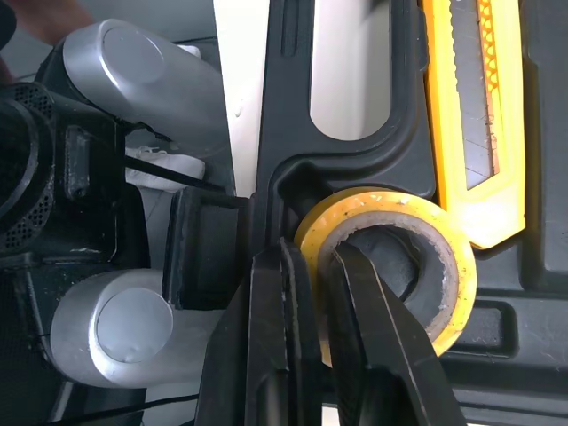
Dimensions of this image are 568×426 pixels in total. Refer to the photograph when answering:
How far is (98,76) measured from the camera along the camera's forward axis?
278mm

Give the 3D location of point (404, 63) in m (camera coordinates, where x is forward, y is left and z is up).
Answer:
(0.105, -0.037, 0.046)

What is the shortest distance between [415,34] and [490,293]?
0.271 ft

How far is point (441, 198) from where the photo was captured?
0.10 meters

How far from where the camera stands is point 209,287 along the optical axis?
92mm

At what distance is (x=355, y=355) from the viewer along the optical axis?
0.199 feet

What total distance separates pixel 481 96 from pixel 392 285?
68 millimetres

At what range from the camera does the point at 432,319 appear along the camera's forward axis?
90 mm

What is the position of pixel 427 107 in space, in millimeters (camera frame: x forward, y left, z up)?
(109, -45, 34)

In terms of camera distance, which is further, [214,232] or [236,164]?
[236,164]

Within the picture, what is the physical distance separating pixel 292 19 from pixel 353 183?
5.7 cm

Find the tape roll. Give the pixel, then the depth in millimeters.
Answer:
(391, 201), 93 millimeters

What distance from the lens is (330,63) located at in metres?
0.14

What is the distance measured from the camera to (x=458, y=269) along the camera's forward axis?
9.2 cm

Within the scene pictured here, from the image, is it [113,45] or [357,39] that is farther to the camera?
[113,45]

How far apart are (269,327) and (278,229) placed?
0.04 m

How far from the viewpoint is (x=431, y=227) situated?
92 millimetres

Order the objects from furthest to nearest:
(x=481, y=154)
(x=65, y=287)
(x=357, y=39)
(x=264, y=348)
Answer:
(x=65, y=287)
(x=357, y=39)
(x=481, y=154)
(x=264, y=348)
